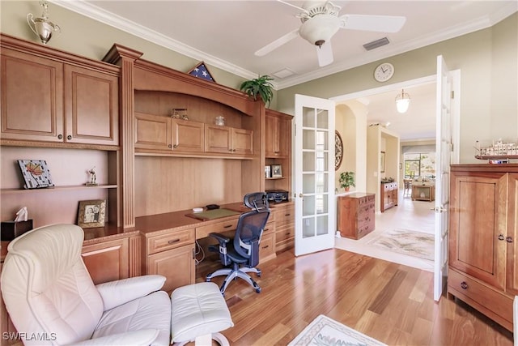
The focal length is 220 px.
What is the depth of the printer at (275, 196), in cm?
373.0
